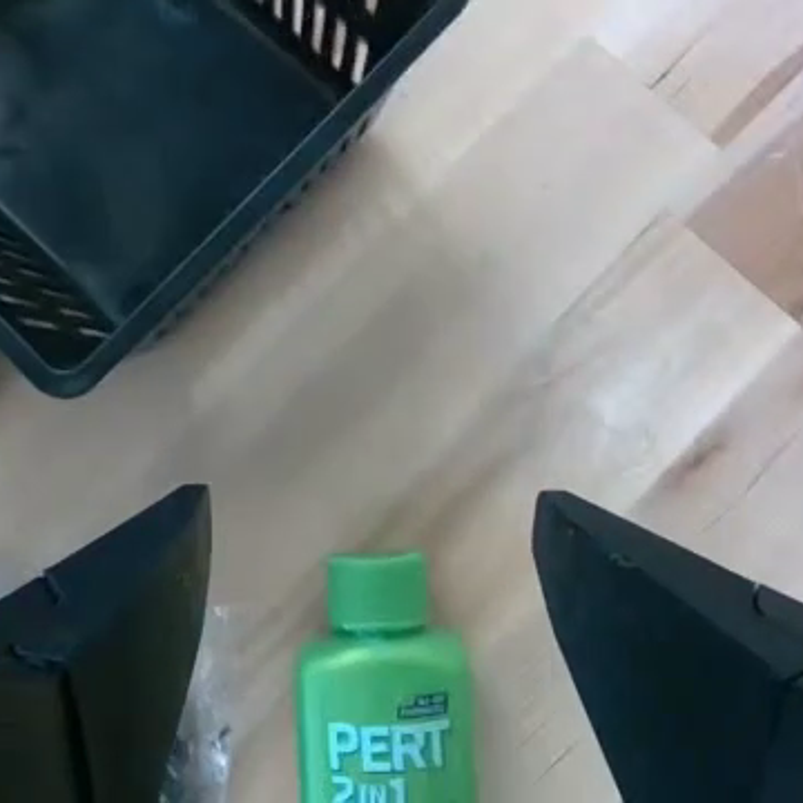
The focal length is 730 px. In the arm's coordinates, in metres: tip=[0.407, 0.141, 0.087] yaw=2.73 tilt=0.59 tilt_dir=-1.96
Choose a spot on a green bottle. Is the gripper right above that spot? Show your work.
Green bottle: pixel (382, 676)
Spot straight below the gripper: (358, 549)
Error right in the picture ≈ 0.004 m
Error up in the picture ≈ -0.026 m
Picture right, in the arm's axes = (cos(yaw), sin(yaw)) = (cos(2.73), sin(2.73)) = (-0.916, 0.400)
Picture up, in the arm's axes = (-sin(yaw), cos(yaw)) = (-0.400, -0.916)
Move = error right × picture right + error up × picture up = 0.004 × (-0.916, 0.400) + (-0.026) × (-0.400, -0.916) = (0.007, 0.025) m
Goal = tip + move = (0.407, 0.141) + (0.007, 0.025) = (0.414, 0.166) m
Distance to move = √(0.007² + 0.025²) = 0.026 m
Lined up (within 0.02 m)? 0.026 ≥ 0.02, so no
